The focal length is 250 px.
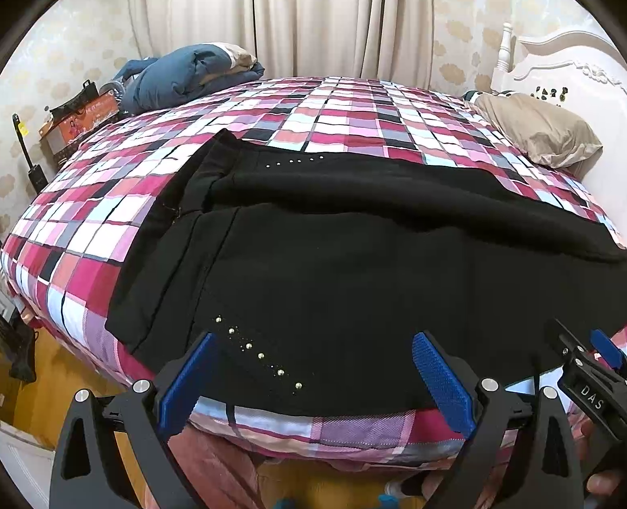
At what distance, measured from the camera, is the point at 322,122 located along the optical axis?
1.602ft

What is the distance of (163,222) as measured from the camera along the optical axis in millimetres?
232

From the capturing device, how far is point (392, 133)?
45.9 centimetres

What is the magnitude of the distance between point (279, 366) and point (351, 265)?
10.1 centimetres

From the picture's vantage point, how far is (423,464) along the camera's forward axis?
0.506 feet

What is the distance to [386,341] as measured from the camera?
0.167m

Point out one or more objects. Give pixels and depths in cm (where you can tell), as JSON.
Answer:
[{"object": "folded blue quilt", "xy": [186, 76], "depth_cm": 70.5}, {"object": "white headboard", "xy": [577, 60]}, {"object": "bed", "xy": [356, 104], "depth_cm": 60.9}, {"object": "tan pillow", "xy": [541, 128]}]

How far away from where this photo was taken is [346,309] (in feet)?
0.602

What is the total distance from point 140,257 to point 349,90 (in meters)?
0.880

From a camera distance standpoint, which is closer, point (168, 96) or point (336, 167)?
point (336, 167)

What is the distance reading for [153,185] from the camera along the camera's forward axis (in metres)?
0.324

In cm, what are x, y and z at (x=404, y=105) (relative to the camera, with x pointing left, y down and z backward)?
(-28.7, -47.8, -64.9)

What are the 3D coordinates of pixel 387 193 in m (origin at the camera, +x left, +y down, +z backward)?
(-0.075, -0.062, -0.237)

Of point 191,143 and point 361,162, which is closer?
point 361,162

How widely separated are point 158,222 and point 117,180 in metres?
0.276

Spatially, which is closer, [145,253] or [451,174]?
[145,253]

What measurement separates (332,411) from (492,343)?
0.143m

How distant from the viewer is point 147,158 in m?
0.407
